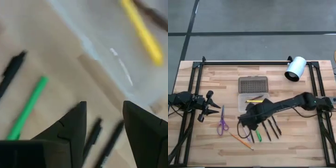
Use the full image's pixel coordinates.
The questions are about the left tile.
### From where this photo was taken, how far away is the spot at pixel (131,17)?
Close to 21.0 centimeters.

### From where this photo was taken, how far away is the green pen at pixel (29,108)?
Close to 20.4 centimeters.

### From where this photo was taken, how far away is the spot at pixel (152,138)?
Close to 6.5 centimeters.

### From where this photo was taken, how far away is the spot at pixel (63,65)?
Close to 20.9 centimeters.

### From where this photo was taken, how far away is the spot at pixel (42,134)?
Close to 6.3 centimeters.

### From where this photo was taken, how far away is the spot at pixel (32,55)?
Close to 20.0 centimeters.

